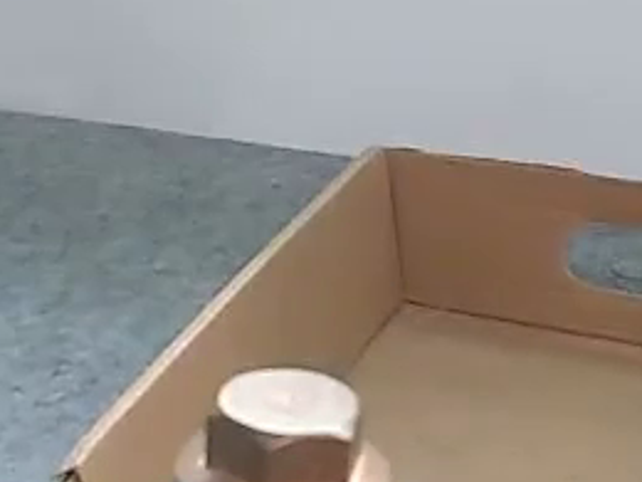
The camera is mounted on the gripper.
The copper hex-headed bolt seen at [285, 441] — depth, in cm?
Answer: About 10.6 cm.
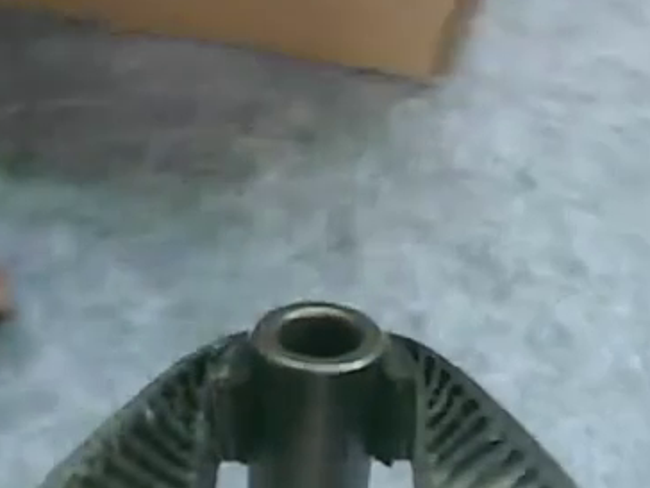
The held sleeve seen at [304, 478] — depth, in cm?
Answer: About 11.5 cm.
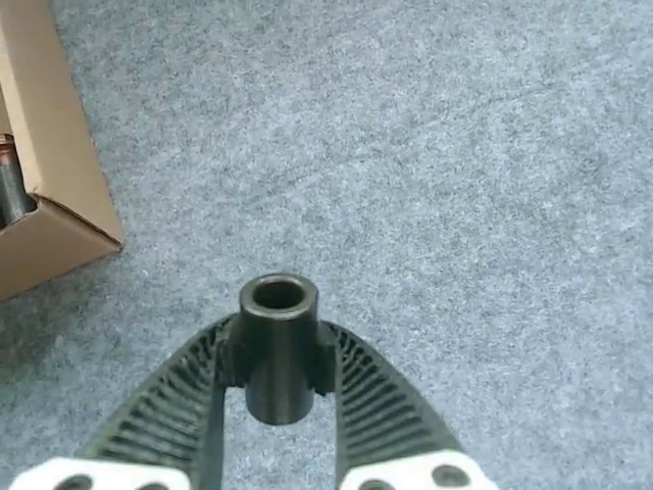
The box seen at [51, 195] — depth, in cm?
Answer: About 17.0 cm.
